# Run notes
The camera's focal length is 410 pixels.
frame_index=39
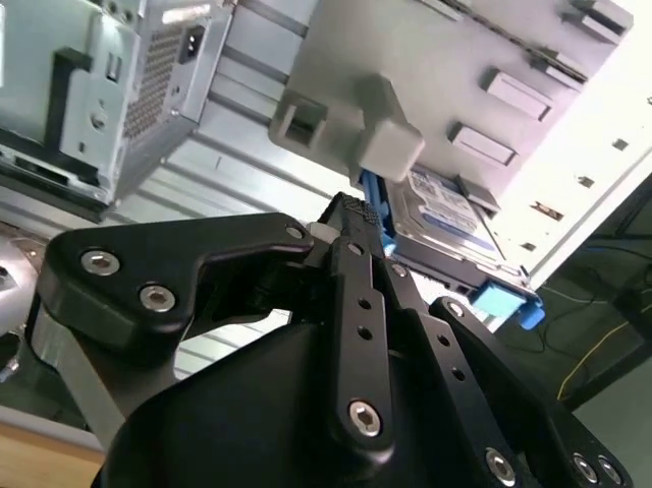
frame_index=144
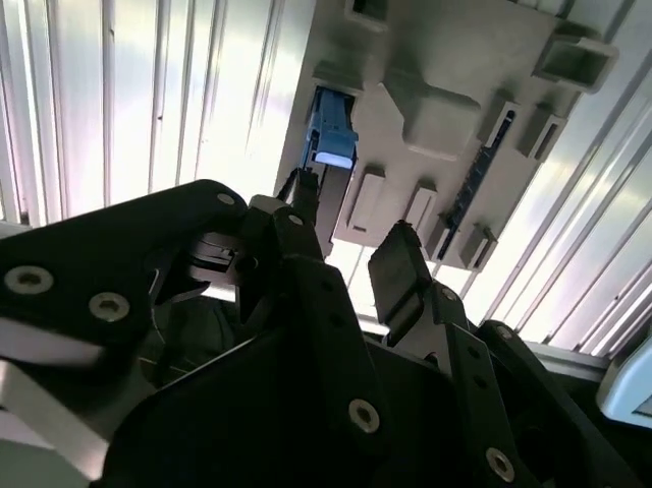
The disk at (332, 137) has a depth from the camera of 181 millimetres.
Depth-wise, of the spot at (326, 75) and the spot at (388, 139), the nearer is the spot at (326, 75).
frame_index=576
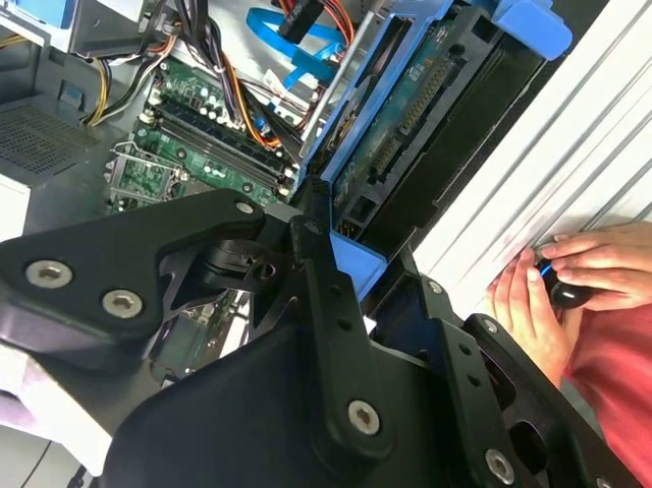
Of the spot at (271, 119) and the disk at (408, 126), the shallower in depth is the disk at (408, 126).
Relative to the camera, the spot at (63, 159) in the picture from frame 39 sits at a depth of 202 millimetres.
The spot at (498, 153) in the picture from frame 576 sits 419 millimetres from the camera.
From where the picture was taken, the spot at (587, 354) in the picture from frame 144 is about 461 millimetres away.
